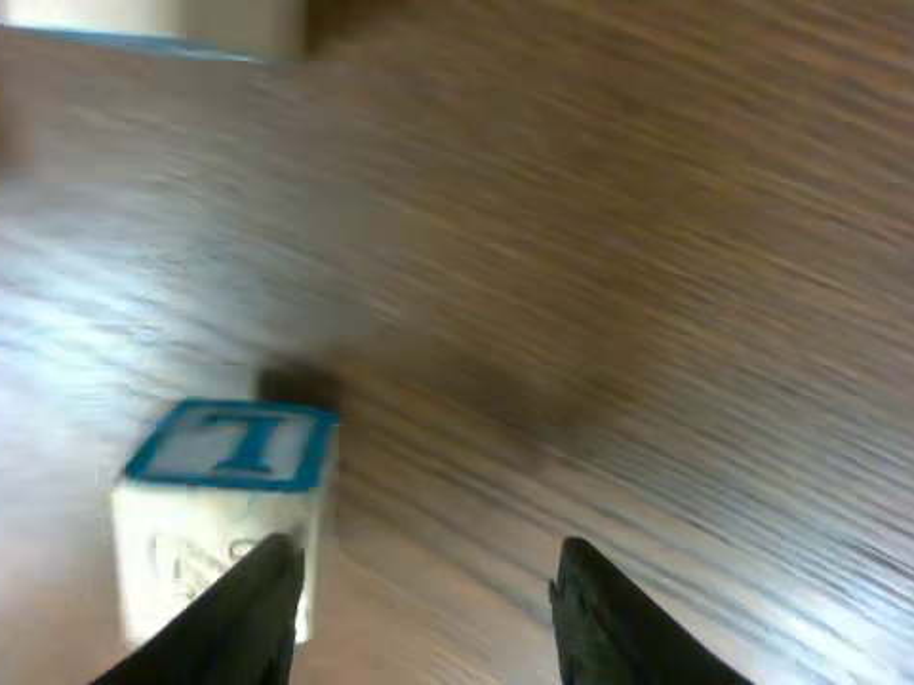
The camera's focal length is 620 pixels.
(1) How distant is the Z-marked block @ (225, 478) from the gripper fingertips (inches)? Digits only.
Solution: 1.3
